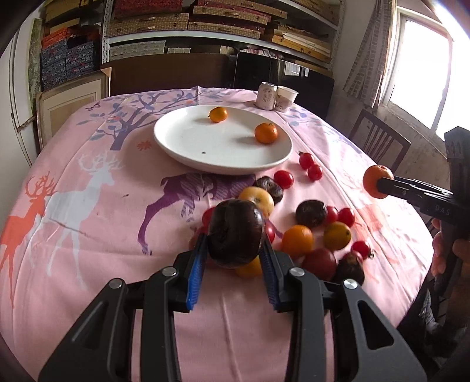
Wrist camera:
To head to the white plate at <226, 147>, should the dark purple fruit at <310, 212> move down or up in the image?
Up.
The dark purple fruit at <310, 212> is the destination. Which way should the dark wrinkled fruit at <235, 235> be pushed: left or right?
Right.
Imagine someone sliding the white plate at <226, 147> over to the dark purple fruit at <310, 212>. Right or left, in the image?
Right.
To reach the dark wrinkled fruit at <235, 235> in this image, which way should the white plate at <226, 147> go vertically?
Down.
